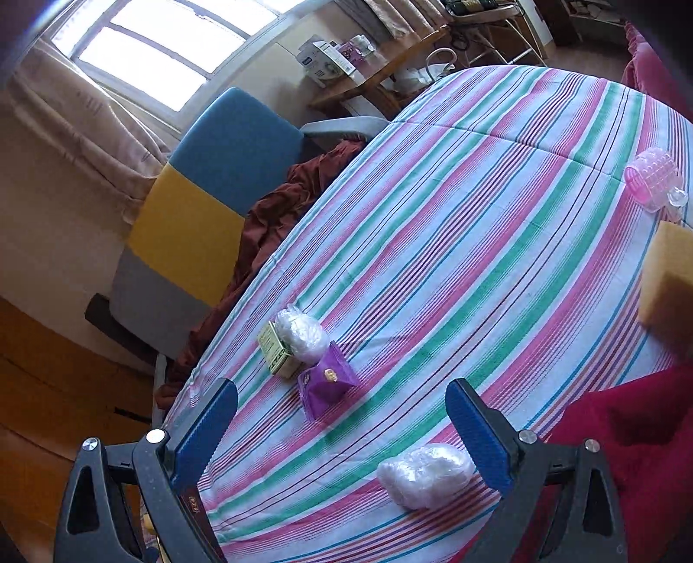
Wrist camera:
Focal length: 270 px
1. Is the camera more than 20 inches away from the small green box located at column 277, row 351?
Nope
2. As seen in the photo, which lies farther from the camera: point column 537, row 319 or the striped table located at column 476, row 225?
The striped table located at column 476, row 225, by depth.
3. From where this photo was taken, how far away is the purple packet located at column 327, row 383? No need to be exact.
23 centimeters, roughly.
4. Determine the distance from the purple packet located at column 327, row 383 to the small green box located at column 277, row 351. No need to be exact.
Straight line: 9 centimeters.
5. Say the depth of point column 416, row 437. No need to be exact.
18 centimeters or so.
